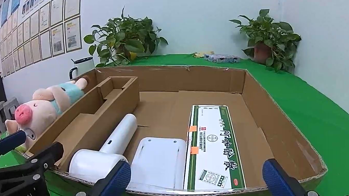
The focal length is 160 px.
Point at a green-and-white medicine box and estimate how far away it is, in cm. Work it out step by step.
Position in the image: (213, 147)
Opposite edges: (187, 147), (237, 148)
Size in the image = sqrt((237 - 187)^2 + (148 - 147)^2) = 50 px
Actual size: about 6.1 cm
Distance from the camera = focal length * actual size / size in the image = 160 * 6.1 / 50 = 19.5 cm
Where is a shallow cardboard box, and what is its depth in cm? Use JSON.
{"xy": [294, 142], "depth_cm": 17.3}
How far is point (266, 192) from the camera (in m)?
0.100
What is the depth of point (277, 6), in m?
0.866
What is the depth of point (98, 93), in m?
0.283
